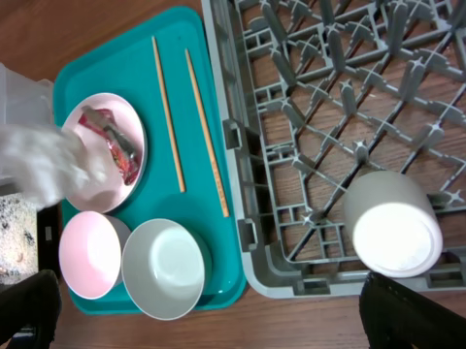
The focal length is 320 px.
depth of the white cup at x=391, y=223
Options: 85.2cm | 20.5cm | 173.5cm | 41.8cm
20.5cm
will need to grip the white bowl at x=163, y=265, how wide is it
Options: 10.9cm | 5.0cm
10.9cm
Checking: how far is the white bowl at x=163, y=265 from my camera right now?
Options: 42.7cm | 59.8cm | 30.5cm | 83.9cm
42.7cm
